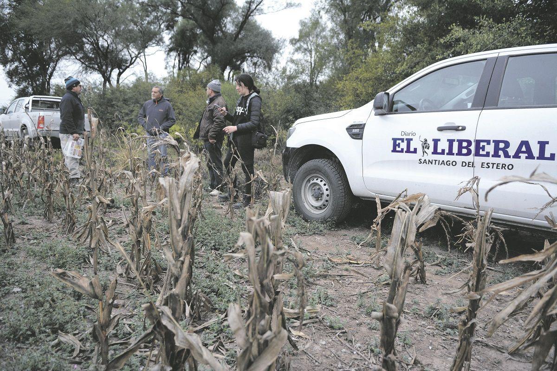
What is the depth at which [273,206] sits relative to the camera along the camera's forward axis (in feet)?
5.87

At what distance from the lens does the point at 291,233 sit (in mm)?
4227

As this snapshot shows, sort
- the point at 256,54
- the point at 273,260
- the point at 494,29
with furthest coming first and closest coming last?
the point at 256,54, the point at 494,29, the point at 273,260

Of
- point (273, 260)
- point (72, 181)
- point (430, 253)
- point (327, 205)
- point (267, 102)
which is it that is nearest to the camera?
point (273, 260)

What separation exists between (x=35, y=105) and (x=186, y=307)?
36.9ft

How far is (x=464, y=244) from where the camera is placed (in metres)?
4.11

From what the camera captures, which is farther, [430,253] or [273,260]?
[430,253]

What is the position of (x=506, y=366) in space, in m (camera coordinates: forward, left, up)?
(2.02, -1.26, -1.00)

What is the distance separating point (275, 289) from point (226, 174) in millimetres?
3598

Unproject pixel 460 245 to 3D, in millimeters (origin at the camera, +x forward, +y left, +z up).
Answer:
(3877, -1929, -636)

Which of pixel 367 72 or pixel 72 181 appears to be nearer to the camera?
pixel 72 181

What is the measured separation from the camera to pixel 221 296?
2670 millimetres

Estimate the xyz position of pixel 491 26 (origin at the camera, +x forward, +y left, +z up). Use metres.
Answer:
(8.99, -5.24, 3.90)

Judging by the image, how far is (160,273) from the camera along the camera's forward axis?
2.79 metres

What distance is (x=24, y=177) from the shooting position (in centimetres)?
645

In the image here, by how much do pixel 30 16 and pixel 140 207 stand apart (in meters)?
25.3

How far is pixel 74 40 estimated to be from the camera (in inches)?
955

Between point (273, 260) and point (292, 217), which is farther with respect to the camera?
point (292, 217)

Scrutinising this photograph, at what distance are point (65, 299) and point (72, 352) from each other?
558 mm

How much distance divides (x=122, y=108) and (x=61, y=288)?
16539 mm

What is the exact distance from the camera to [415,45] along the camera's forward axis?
11.3 m

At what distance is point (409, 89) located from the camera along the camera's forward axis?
3932 millimetres

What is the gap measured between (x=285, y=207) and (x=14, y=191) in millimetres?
5176
